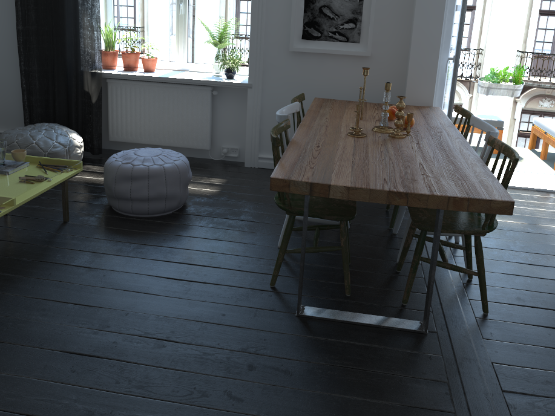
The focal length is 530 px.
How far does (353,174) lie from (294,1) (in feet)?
7.92

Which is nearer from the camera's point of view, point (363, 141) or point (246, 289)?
point (246, 289)

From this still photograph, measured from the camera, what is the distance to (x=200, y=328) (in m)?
2.51

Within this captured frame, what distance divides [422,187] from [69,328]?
1676 millimetres

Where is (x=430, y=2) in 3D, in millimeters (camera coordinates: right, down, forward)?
(1183, -1588, 3963)

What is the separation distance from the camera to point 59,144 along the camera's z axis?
4201 millimetres

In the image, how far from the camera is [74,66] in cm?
464

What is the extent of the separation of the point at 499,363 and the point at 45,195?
317cm

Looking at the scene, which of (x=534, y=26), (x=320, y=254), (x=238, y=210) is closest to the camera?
(x=320, y=254)

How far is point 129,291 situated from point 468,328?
1671 millimetres

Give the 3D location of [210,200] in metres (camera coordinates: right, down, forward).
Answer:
(-0.50, -0.06, 4.02)

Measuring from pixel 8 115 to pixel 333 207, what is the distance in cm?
380

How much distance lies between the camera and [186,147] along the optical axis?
194 inches

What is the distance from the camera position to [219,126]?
4.91 metres

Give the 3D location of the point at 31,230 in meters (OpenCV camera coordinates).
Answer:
(-1.53, 0.14, 3.37)

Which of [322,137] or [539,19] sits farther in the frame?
[539,19]

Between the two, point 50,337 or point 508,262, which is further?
point 508,262

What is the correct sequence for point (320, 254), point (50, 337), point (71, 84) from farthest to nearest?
point (71, 84) → point (320, 254) → point (50, 337)

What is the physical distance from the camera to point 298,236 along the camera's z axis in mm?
3513

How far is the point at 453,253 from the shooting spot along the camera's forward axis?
11.1 feet

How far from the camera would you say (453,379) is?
2.28 metres

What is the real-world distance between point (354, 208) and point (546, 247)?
159 centimetres

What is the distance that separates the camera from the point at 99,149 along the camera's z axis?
4.90 m
